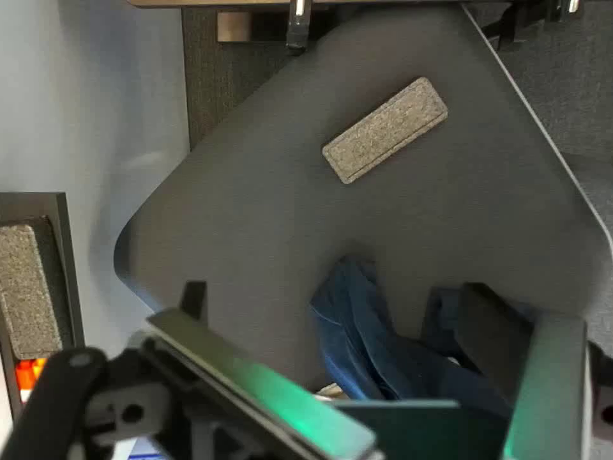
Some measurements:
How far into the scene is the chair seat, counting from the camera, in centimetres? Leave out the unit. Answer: 55.6
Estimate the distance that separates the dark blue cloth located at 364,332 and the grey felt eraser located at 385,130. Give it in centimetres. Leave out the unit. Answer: 23.1
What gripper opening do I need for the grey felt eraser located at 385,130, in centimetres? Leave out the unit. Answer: 5.1
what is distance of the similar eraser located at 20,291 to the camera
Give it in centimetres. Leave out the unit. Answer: 44.8
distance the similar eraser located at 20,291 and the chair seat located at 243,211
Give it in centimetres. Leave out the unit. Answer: 25.2
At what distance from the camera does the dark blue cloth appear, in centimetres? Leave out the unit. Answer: 54.7
